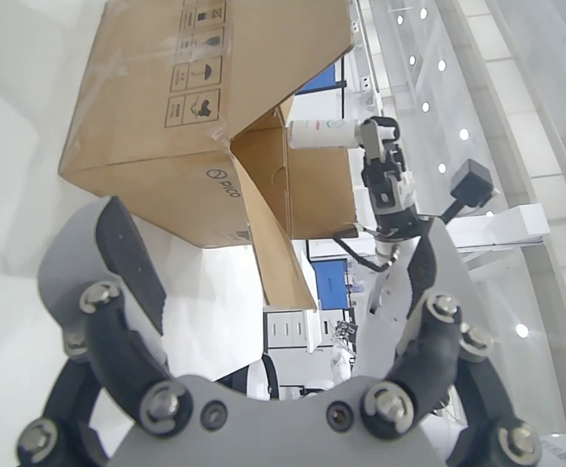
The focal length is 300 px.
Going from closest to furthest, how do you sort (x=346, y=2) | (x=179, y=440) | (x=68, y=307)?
1. (x=179, y=440)
2. (x=68, y=307)
3. (x=346, y=2)

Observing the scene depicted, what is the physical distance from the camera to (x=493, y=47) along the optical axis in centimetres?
445.9

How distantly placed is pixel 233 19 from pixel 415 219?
31.4 cm

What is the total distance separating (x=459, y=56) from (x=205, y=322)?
652.6 cm

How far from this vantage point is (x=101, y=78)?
275 millimetres

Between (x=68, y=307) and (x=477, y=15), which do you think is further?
(x=477, y=15)

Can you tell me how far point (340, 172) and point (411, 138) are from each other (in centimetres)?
640.6

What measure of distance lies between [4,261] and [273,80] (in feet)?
0.769

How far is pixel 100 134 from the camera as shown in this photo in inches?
9.99

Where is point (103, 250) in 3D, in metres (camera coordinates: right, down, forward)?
(-0.048, 0.005, 0.080)

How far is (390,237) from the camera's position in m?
0.405

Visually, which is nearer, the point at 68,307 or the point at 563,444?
the point at 68,307

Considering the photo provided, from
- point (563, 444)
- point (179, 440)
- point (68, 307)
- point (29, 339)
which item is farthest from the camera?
point (563, 444)

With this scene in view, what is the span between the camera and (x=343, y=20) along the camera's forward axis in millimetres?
154

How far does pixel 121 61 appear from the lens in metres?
0.277

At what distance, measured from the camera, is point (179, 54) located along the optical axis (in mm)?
264

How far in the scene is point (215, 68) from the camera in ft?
0.819

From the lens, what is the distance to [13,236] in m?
0.216

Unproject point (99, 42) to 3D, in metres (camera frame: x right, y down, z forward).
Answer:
(-0.198, -0.204, 0.293)

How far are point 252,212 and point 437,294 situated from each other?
0.167 meters

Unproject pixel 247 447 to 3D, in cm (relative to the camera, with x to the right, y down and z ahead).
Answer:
(-0.6, 3.8, 5.6)

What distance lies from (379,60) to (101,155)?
24.737 ft

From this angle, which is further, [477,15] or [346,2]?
[477,15]
